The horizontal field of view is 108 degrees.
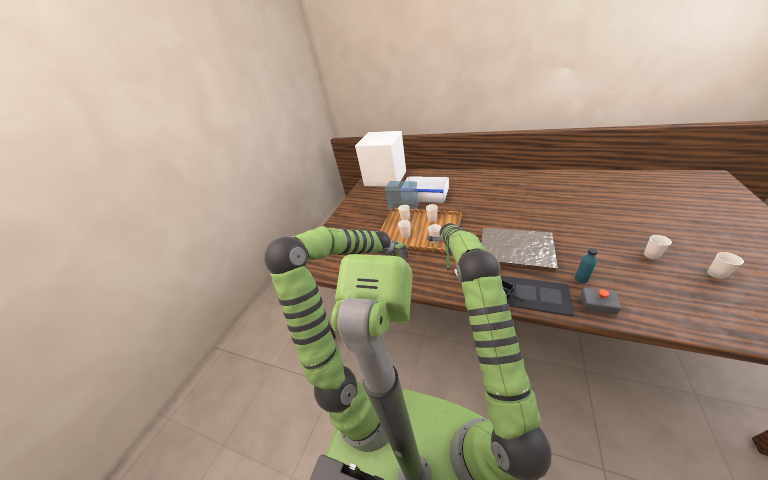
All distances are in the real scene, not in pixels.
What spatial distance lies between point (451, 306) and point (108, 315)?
1.910 m

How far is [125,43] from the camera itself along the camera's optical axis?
1547mm

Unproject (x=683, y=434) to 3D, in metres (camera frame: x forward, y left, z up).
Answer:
(1.396, -1.498, -0.973)

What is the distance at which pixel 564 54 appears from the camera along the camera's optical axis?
7.830 feet

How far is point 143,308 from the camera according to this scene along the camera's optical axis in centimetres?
175.0

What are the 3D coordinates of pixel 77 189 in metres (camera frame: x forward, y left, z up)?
(1.423, 1.562, 0.257)

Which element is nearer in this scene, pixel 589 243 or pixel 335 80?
pixel 589 243

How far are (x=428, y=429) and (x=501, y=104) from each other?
291.9cm

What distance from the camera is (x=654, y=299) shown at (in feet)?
3.848

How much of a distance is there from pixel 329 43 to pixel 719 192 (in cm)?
335.6

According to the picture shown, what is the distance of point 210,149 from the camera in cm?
206.3

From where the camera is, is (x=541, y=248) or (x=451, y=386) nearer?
(x=541, y=248)

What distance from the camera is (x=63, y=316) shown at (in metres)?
1.418

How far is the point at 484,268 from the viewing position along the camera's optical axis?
2.175 ft

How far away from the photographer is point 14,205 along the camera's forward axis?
123.9 centimetres

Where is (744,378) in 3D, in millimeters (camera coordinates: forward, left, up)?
(1535, -1982, -761)

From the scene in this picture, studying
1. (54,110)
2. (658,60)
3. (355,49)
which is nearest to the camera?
(54,110)

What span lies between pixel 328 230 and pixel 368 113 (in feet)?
9.518

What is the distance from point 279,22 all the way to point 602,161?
10.314ft

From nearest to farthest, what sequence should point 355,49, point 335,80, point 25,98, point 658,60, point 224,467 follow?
point 25,98 → point 224,467 → point 658,60 → point 355,49 → point 335,80

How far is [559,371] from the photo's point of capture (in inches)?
67.30

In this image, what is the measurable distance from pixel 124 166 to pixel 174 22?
0.983m

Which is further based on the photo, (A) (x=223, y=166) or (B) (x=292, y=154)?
(B) (x=292, y=154)
